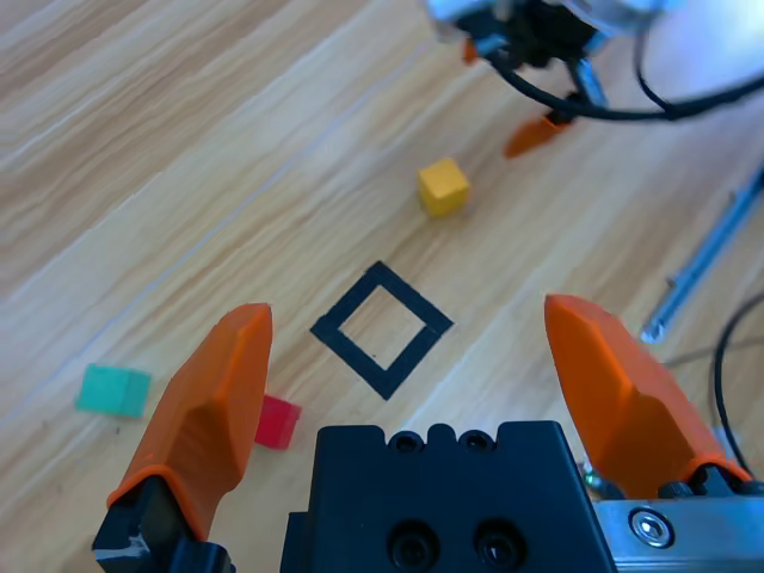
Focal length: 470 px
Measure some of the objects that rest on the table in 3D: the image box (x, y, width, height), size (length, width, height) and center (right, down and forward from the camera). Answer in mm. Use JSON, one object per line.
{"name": "green cube", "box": [76, 364, 74, 54], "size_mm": [45, 39, 42], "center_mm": [-239, 97, 424]}
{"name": "yellow cube", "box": [419, 158, 51, 59], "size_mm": [44, 44, 40], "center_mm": [63, -101, 497]}

